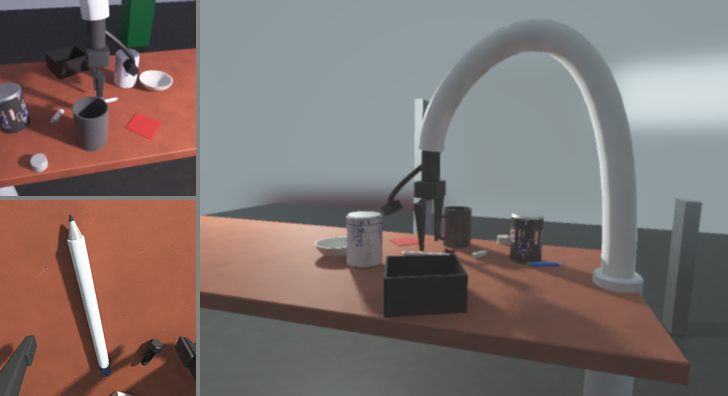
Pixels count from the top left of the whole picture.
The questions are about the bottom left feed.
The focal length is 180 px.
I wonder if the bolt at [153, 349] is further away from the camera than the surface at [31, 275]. Yes.
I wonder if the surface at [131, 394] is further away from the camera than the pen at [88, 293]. Yes.
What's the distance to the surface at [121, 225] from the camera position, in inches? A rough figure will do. Somewhere near 4 in.
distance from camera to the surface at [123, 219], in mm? About 95 mm.
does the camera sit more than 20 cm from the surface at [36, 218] No.
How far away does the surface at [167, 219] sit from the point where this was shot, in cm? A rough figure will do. Maybe 10 cm.
